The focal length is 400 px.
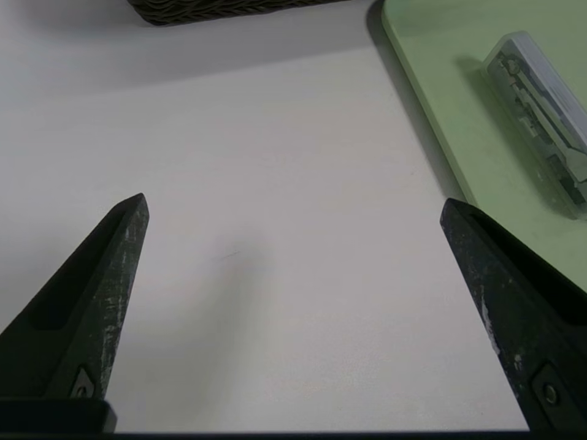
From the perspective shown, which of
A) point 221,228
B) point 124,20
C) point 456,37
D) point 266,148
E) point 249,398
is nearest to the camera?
point 249,398

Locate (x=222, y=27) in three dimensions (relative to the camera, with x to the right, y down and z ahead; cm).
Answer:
(-5.2, -14.1, 28.7)

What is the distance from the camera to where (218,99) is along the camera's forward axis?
26.3 centimetres

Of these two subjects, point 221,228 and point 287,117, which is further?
point 287,117

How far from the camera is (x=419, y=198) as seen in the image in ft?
0.825

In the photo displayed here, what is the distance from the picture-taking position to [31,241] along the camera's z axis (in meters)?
0.212

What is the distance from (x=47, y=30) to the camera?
269 millimetres

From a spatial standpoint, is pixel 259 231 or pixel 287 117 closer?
pixel 259 231

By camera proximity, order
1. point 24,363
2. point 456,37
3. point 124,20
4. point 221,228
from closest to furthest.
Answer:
point 24,363 → point 221,228 → point 124,20 → point 456,37

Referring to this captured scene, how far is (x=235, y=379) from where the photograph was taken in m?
0.199

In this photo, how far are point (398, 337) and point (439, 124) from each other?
137mm

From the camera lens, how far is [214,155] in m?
0.246

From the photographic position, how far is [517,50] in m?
0.260

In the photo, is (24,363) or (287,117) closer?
(24,363)

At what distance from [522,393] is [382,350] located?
0.130 m

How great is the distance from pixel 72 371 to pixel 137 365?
14.3 centimetres

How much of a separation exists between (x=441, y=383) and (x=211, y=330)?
0.404 ft

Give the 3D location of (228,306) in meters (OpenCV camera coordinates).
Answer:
(-0.036, 0.047, 0.212)

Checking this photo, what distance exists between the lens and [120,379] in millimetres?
192

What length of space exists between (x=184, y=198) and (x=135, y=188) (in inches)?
1.21

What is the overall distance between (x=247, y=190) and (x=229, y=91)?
0.076 meters

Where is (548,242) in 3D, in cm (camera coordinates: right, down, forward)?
(15.1, 1.4, 24.7)

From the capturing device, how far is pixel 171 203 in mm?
231
